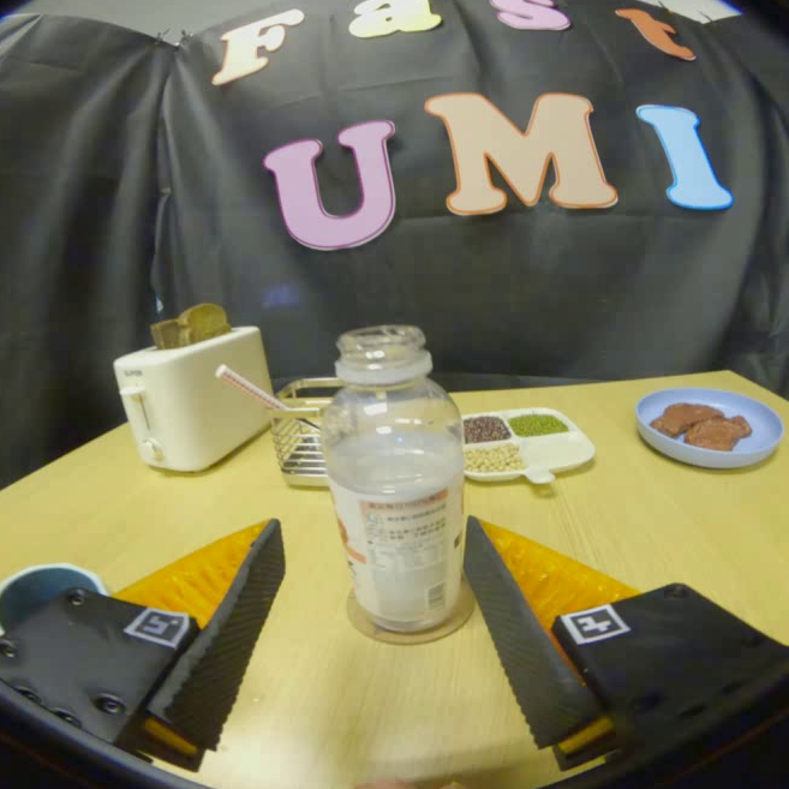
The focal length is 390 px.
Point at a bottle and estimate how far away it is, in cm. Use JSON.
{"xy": [394, 480], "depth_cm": 14.1}
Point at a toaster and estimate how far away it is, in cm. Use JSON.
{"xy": [193, 399], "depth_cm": 41.0}
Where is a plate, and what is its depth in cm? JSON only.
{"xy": [657, 436], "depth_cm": 31.9}
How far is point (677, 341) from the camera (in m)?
0.61
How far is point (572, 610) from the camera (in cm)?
7.4
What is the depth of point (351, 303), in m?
0.79
